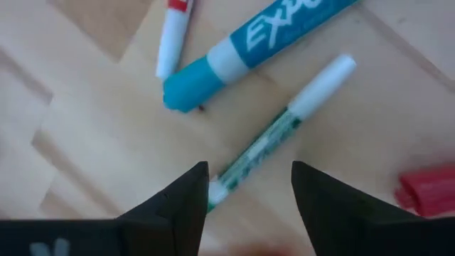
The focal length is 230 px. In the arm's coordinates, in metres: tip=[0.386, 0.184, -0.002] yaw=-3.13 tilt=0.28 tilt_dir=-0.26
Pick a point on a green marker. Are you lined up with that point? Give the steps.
Green marker: at (281, 139)
Spot straight below the gripper: (250, 168)
Gap right in the image ≈ 0.013 m
Gap up in the image ≈ 0.016 m
Image right, in the arm's axes = (cos(yaw), sin(yaw)) = (cos(-3.13), sin(-3.13)) = (-1.000, -0.012)
Image up, in the arm's axes = (-sin(yaw), cos(yaw)) = (0.012, -1.000)
Move = gap right × image right + gap up × image up = 0.013 × (-1.000, -0.012) + 0.016 × (0.012, -1.000) = (-0.013, -0.016) m
Goal = tip + move = (0.386, 0.184) + (-0.013, -0.016) = (0.373, 0.168) m
Length of the move = √((-0.013)² + (-0.016)²) = 0.021 m
Lined up (within 0.02 m)? 0.021 ≥ 0.02, so no
